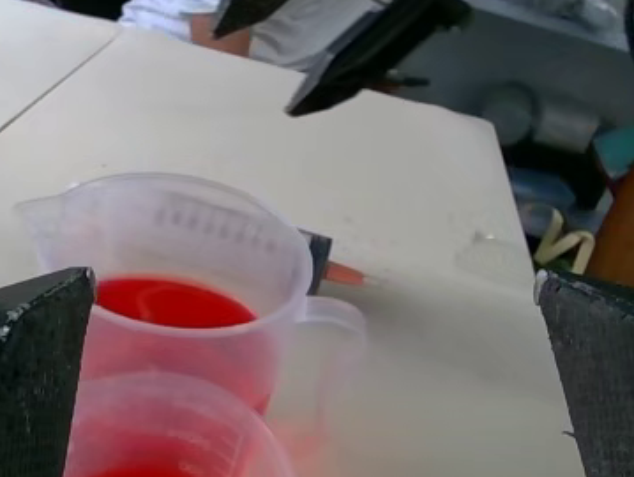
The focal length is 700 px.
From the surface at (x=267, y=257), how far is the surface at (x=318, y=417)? 9.0 cm
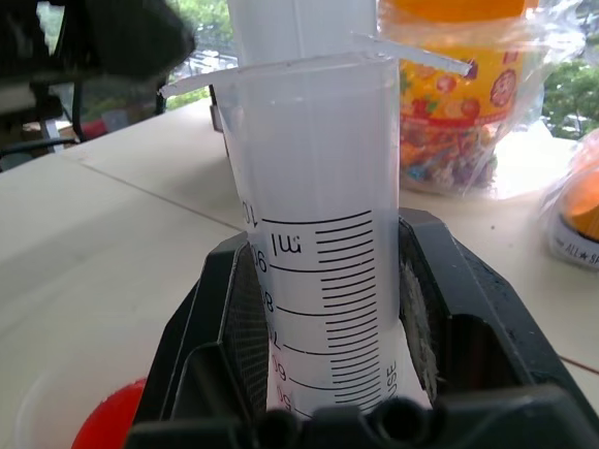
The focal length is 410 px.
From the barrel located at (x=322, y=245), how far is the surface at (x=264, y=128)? 2.5 cm
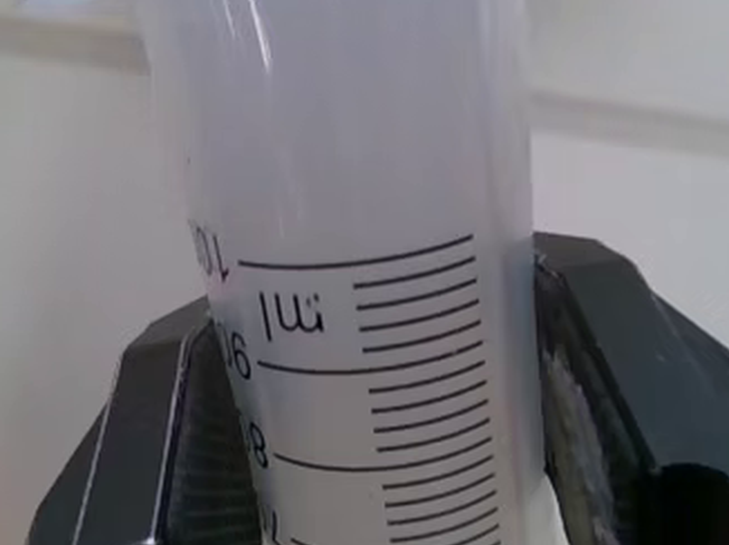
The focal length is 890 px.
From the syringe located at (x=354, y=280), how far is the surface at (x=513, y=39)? 2.5 cm
